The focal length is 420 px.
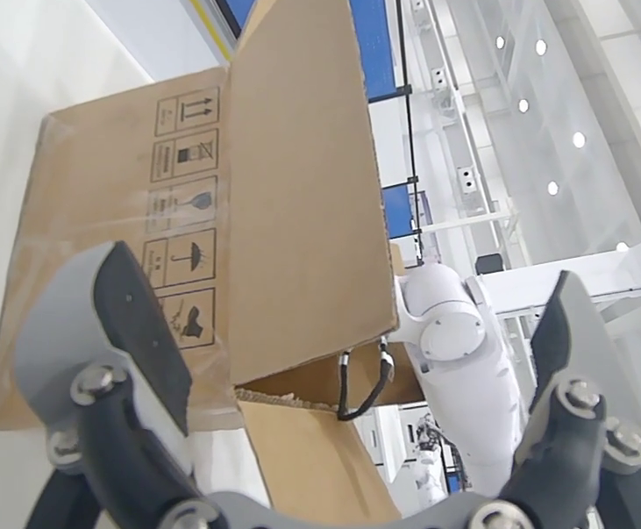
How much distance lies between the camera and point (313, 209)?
203 mm

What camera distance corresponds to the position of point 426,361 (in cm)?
47.3

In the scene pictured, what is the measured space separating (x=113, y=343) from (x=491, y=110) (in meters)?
7.563

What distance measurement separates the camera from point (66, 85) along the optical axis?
0.371 metres

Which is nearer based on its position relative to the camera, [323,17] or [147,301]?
[147,301]

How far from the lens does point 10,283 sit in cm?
28.9

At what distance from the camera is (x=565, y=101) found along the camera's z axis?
5.326 metres

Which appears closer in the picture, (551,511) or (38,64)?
(551,511)

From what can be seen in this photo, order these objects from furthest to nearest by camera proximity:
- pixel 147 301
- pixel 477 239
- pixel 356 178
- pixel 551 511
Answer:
1. pixel 477 239
2. pixel 356 178
3. pixel 147 301
4. pixel 551 511

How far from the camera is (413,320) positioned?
45.2cm

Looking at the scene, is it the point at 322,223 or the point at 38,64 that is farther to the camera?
the point at 38,64

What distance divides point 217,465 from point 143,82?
464 mm

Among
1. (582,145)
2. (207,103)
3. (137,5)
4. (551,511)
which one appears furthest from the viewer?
(582,145)

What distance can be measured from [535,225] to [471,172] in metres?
1.246

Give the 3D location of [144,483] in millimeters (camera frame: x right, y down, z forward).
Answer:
(-29, 36, 71)

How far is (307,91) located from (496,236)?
6540 millimetres

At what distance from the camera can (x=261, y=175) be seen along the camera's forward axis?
0.244 metres

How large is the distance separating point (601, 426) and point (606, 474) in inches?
0.43

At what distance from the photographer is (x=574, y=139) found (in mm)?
5281

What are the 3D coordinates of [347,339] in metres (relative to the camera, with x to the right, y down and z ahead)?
(0.011, 0.030, 0.169)

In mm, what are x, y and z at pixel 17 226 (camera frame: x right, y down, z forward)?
(-218, -27, 307)

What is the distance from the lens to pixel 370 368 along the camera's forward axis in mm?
522

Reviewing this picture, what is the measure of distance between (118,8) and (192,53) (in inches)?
24.17
